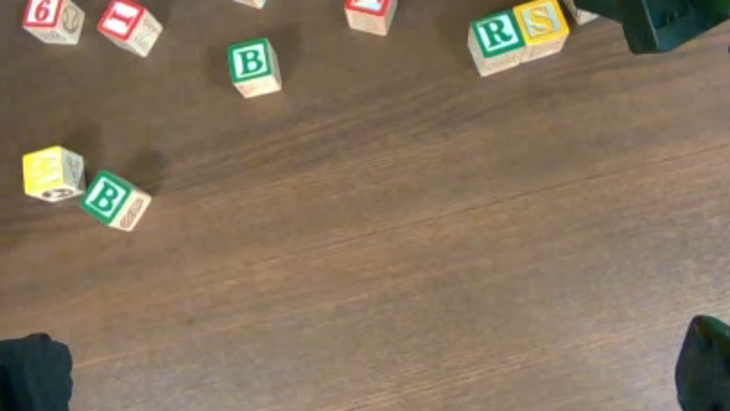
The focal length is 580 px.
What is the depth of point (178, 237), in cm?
42.3
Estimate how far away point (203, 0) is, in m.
0.47
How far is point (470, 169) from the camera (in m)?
0.41
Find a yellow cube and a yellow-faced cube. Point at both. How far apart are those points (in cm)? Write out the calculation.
Yellow cube: at (540, 17), depth: about 39.7 cm
Yellow-faced cube: at (54, 166), depth: about 41.5 cm
Offset across the image: about 35.7 cm
Depth offset = 41.5 - 39.7 = 1.8 cm
Straight-line distance = sqrt(offset across the image^2 + depth offset^2) = sqrt(35.7^2 + 1.8^2) = 35.7 cm
